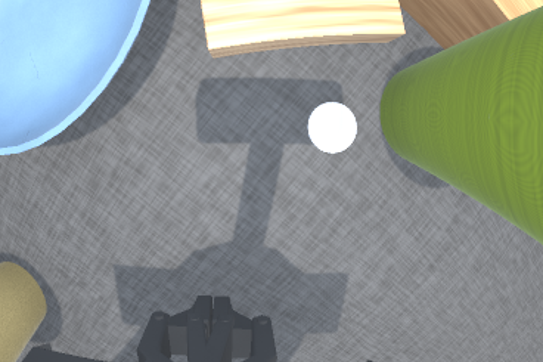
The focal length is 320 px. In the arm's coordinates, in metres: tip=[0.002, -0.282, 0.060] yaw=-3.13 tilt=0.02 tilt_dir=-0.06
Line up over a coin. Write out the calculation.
Coin: pixel (331, 127)
Where the gripper would land: (216, 297)
Gap right in the picture ≈ 0.050 m
Gap up in the picture ≈ 0.086 m
Picture right, in the arm's axes = (cos(yaw), sin(yaw)) = (cos(-3.13), sin(-3.13)) = (-1.000, -0.012)
Picture up, in the arm's axes = (-sin(yaw), cos(yaw)) = (0.012, -1.000)
Move = gap right · picture right + gap up · picture up = 0.050 · (-1.000, -0.012) + 0.086 · (0.012, -1.000) = (-0.049, -0.087) m
New position = tip + move = (0.002, -0.282) + (-0.049, -0.087) = (-0.047, -0.369) m
Distance to move = √((-0.049)² + (-0.087)²) = 0.100 m
Lined up before the move (within 0.02 m)? 0.100 ≥ 0.02, so no
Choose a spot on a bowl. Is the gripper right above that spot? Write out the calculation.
Bowl: pixel (39, 11)
Where the gripper would land: (216, 297)
Gap right in the picture ≈ -0.092 m
Gap up in the picture ≈ 0.148 m
Picture right, in the arm's axes = (cos(yaw), sin(yaw)) = (cos(-3.13), sin(-3.13)) = (-1.000, -0.012)
Picture up, in the arm's axes = (-sin(yaw), cos(yaw)) = (0.012, -1.000)
Move = gap right · picture right + gap up · picture up = -0.092 · (-1.000, -0.012) + 0.148 · (0.012, -1.000) = (0.094, -0.147) m
New position = tip + move = (0.002, -0.282) + (0.094, -0.147) = (0.096, -0.429) m
Distance to move = √(0.094² + (-0.147)²) = 0.174 m
Lined up (within 0.02 m)? 0.174 ≥ 0.02, so no
